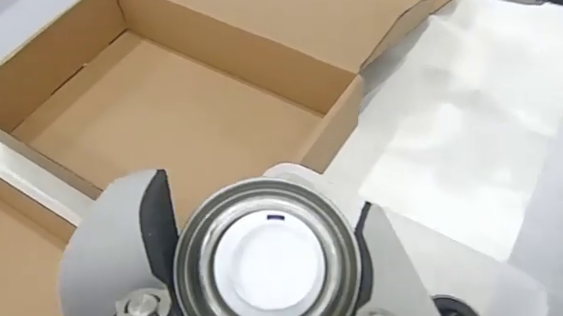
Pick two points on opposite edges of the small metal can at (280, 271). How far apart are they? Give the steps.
True size ≈ 4.6 cm
Opposite edges: (174, 271), (360, 271)
Size in pixels = 360 - 174 = 186 px
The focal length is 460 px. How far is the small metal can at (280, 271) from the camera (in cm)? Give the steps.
Distance from the camera = focal length × true size / size in pixels = 460 × 4.6 / 186 = 11.4 cm
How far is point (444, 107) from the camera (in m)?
0.47
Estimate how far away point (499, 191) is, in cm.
42.1
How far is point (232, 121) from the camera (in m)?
0.48
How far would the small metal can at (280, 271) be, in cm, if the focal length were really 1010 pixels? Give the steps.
Distance from the camera = focal length × true size / size in pixels = 1010 × 4.6 / 186 = 25.0 cm
